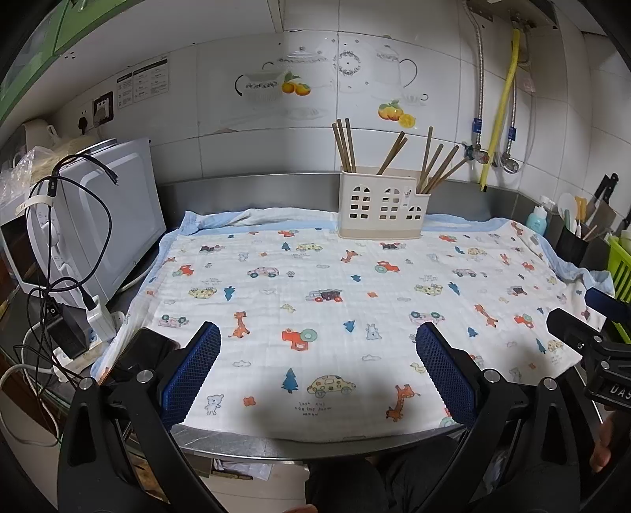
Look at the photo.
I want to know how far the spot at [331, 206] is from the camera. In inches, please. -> 23.1 inches
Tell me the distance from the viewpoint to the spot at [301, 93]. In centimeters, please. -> 46.2 centimeters
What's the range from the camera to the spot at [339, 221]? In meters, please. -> 0.524 meters
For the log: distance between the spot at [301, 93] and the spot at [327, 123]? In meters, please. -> 0.095 meters
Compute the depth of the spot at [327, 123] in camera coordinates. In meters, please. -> 0.506 meters
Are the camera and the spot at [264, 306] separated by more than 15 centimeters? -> yes
